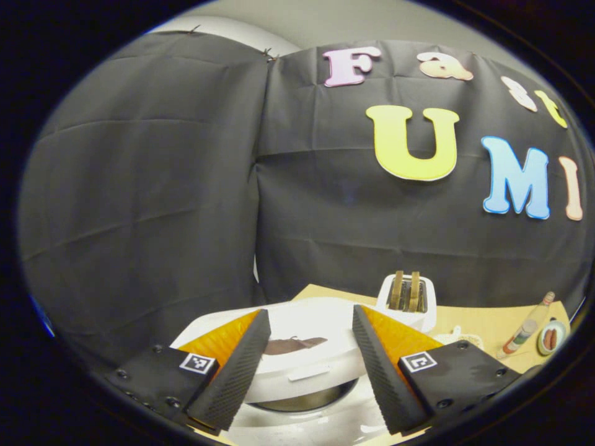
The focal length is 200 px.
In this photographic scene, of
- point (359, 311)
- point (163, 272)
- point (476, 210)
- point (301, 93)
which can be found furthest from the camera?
point (301, 93)

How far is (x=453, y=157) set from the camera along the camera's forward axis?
1.577ft

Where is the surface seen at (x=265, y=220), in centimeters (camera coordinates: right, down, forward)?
(-14.8, -1.1, 90.2)

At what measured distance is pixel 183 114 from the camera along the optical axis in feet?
1.839

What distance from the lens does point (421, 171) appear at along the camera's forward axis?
553 millimetres

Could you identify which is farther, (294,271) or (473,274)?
(294,271)

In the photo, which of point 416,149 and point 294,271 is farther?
point 294,271

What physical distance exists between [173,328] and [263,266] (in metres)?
0.573

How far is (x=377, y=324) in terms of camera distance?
11.0 centimetres

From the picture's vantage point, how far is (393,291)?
1.282ft

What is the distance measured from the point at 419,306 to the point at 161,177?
87.1 cm

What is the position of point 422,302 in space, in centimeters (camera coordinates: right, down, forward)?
(28.0, 20.5, 34.7)

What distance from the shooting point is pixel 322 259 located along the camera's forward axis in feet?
2.579

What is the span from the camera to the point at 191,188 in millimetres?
656

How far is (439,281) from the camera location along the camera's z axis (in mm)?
562

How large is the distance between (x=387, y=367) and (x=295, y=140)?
33.92 inches

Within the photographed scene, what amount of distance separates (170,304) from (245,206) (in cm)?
57.9

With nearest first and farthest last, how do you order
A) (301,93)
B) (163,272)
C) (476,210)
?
(476,210) < (163,272) < (301,93)

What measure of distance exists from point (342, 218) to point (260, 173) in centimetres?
45.1

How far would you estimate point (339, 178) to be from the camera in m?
0.705

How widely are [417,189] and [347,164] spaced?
27.4 centimetres

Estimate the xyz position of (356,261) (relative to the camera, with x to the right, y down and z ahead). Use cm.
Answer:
(22.3, 16.6, 71.8)

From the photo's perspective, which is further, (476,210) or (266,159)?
(266,159)
